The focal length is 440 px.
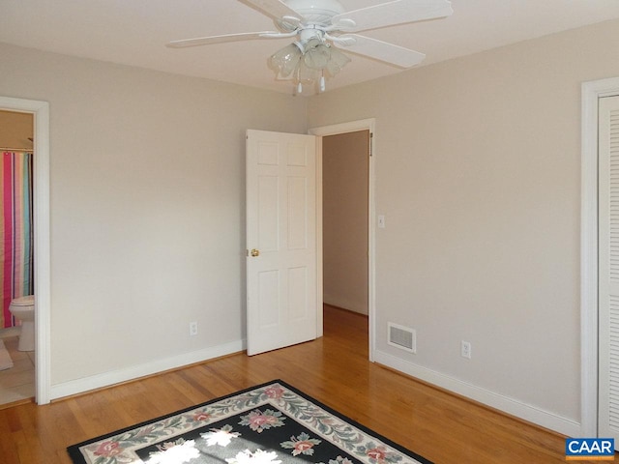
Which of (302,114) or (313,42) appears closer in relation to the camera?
(313,42)

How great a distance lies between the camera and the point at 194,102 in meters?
3.78

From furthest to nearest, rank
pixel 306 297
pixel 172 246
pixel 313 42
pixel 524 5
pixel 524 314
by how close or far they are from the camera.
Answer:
pixel 306 297, pixel 172 246, pixel 524 314, pixel 524 5, pixel 313 42

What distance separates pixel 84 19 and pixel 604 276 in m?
3.36

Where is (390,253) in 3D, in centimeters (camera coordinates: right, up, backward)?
(69, -19, -374)

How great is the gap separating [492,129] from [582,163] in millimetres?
631

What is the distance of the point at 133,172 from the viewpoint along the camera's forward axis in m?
3.48

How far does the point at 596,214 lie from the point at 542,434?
1.39m

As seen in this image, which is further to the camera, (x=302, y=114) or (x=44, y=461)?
(x=302, y=114)

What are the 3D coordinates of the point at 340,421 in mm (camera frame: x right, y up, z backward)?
(205, -1237, -2846)

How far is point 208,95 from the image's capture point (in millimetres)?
3857

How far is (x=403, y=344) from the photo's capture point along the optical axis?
3.67 meters

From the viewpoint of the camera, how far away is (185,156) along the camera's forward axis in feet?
12.3

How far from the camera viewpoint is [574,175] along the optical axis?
262 centimetres

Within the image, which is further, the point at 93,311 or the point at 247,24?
the point at 93,311

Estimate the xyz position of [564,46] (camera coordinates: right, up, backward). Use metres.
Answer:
(1.54, 1.12, -2.64)

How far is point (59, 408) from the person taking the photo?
10.1 ft

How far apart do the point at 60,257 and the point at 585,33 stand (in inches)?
147

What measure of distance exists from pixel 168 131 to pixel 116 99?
46 cm

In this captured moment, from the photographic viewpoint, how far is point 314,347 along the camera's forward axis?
4.33 metres

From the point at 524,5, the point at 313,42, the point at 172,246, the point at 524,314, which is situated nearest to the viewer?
the point at 313,42

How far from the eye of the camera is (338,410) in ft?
9.92

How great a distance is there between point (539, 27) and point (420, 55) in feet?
3.65
